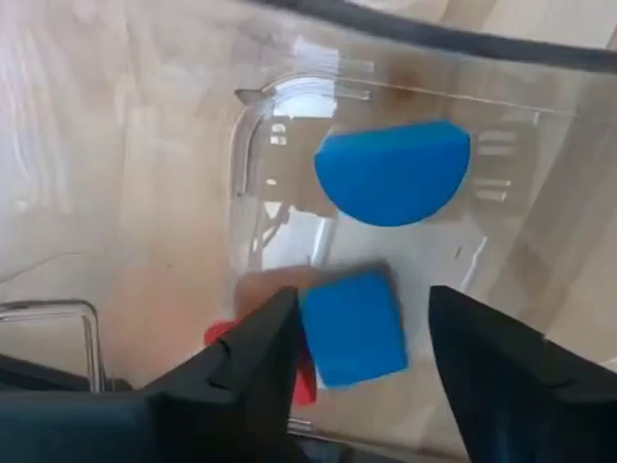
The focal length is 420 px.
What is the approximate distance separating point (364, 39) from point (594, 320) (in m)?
0.129

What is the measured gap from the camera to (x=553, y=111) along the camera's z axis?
4.94 inches

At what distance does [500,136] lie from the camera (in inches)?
5.11

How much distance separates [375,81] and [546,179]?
64 millimetres

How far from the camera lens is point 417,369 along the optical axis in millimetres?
166

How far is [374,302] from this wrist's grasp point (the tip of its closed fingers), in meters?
0.033

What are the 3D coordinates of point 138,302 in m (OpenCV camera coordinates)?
(-0.069, 0.029, 0.171)

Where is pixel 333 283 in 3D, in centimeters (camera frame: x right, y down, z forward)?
(0.9, 1.8, 14.4)

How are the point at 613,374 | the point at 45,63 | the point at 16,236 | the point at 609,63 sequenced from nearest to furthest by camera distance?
1. the point at 613,374
2. the point at 609,63
3. the point at 45,63
4. the point at 16,236

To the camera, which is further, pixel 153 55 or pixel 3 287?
pixel 3 287

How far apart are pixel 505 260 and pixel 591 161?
4.1cm

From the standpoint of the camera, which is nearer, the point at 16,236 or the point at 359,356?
the point at 359,356

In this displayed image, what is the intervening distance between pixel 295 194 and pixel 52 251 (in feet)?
0.332

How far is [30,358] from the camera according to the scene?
0.622ft

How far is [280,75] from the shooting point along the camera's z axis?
132mm

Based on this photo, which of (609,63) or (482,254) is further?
(482,254)

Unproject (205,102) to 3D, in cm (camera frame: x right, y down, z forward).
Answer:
(-3.4, -4.2, 13.8)

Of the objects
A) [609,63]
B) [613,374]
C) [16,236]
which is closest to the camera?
[613,374]

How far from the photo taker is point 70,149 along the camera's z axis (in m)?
0.149

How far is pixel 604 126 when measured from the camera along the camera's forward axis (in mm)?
125

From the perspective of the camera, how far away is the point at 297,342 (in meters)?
0.101

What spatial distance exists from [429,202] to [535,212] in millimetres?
53

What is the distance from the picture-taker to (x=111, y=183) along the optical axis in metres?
0.152

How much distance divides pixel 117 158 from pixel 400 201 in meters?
0.101

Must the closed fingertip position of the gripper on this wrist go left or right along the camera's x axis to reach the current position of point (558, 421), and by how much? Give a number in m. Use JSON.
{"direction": "right", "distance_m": 0.020}

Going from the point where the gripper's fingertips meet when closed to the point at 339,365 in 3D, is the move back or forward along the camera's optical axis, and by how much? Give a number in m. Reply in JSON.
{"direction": "forward", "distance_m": 0.033}

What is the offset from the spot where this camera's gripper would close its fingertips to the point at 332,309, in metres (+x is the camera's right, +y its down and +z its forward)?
(-0.005, 0.006, 0.031)
